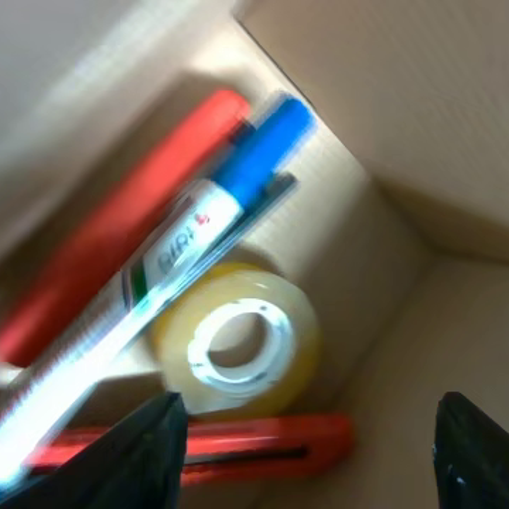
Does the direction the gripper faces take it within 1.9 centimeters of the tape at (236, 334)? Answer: No
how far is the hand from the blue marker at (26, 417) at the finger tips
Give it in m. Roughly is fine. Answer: 0.07 meters
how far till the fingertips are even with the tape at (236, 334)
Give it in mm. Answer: 62 millimeters
